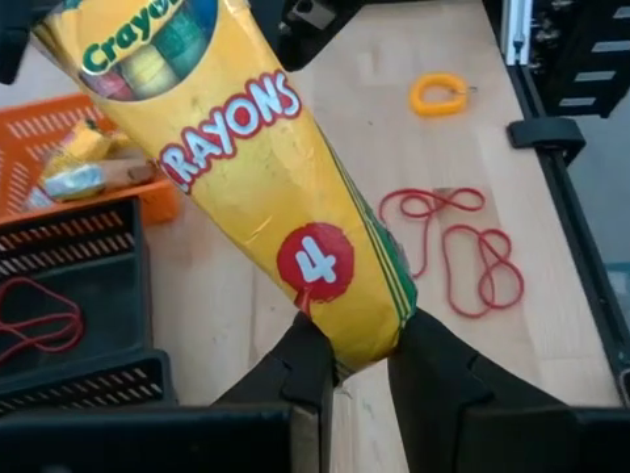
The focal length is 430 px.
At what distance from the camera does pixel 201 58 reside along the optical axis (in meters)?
0.07

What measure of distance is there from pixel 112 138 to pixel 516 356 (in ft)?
1.09

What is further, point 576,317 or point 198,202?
point 576,317

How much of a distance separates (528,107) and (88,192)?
36.2cm

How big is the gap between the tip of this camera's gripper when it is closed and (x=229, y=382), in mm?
194

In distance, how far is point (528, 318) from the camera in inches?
11.17

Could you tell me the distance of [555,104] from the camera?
57.6cm

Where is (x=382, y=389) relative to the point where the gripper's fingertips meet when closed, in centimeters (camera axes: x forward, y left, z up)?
(15.9, -3.2, -7.7)

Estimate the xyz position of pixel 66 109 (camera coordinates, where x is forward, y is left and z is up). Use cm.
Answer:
(34.1, 20.0, 10.2)

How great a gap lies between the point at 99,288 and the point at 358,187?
0.697 feet

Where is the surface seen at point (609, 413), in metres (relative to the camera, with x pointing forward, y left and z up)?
(0.036, -0.025, -0.015)

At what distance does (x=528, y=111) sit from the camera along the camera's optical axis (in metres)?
0.38

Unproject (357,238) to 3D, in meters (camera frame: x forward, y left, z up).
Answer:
(0.082, -0.008, 0.000)

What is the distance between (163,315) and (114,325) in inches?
1.33

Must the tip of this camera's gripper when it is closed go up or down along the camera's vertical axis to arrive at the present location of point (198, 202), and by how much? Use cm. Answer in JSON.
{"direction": "up", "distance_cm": 2.6}

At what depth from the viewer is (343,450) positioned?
0.827ft

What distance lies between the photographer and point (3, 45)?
0.07 m

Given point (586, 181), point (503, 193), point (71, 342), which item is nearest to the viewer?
point (71, 342)

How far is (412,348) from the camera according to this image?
79mm

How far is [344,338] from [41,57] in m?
0.52

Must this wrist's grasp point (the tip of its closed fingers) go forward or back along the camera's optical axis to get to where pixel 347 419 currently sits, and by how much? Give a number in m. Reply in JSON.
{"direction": "forward", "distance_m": 0.151}

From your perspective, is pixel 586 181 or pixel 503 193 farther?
pixel 586 181

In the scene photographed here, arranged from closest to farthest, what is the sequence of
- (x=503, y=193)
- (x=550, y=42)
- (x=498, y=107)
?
(x=503, y=193) < (x=498, y=107) < (x=550, y=42)

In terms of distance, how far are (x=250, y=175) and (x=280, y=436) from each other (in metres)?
0.05

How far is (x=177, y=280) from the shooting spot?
1.032 feet

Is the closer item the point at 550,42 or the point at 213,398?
the point at 213,398

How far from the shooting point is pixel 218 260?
320 mm
